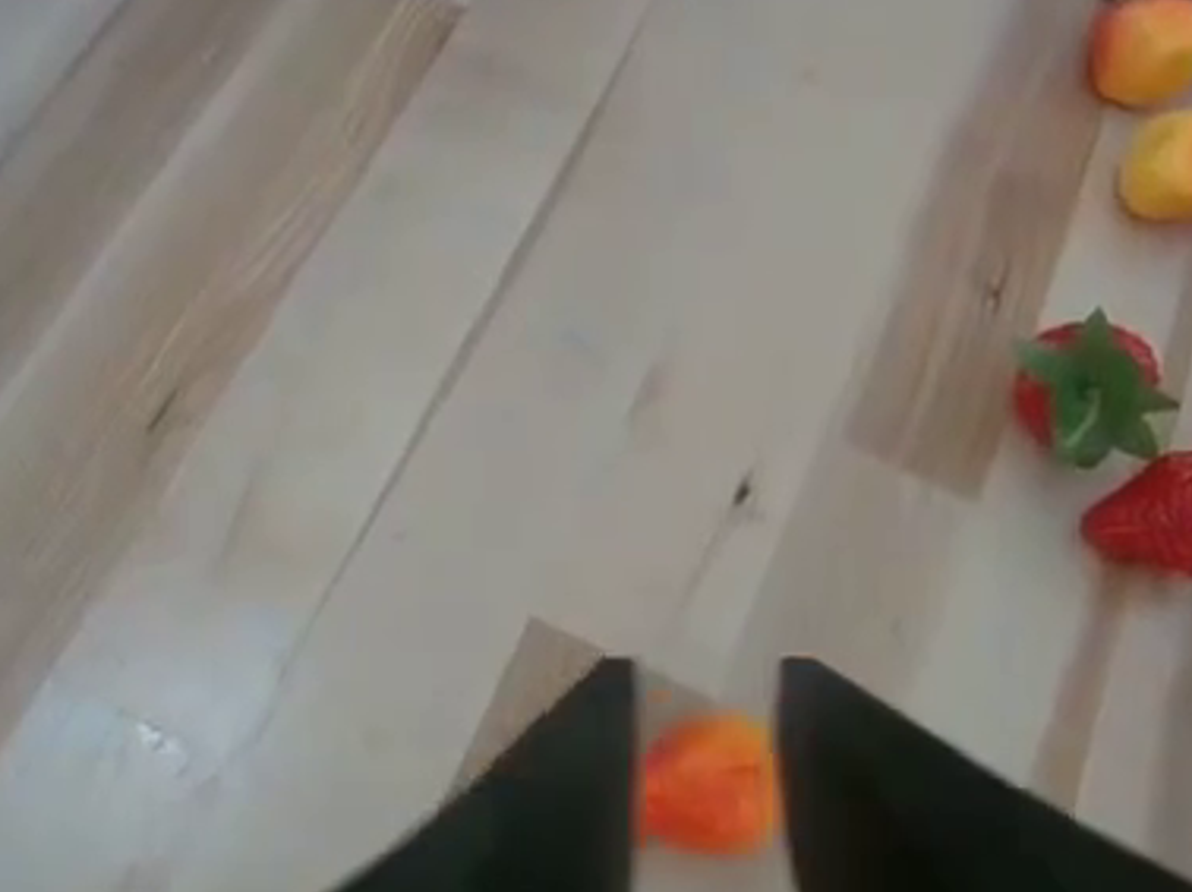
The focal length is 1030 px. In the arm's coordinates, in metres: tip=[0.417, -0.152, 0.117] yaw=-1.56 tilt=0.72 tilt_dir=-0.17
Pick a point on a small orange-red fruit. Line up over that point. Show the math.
Small orange-red fruit: at (711, 789)
Spot straight below the gripper: (593, 807)
Error right in the picture: about 0.021 m
Error up in the picture: about 0.001 m
Picture right, in the arm's axes = (cos(yaw), sin(yaw)) = (cos(-1.56), sin(-1.56)) = (0.011, -1.000)
Picture up, in the arm's axes = (-sin(yaw), cos(yaw)) = (1.000, 0.011)
Move = error right * picture right + error up * picture up = 0.021 * (0.011, -1.000) + 0.001 * (1.000, 0.011) = (0.001, -0.021) m
Target = tip + move = (0.417, -0.152) + (0.001, -0.021) = (0.418, -0.173) m
Length of the move = sqrt(0.001^2 + (-0.021)^2) = 0.021 m
Already lined up (within 0.02 m)? 0.021 >= 0.02, so no
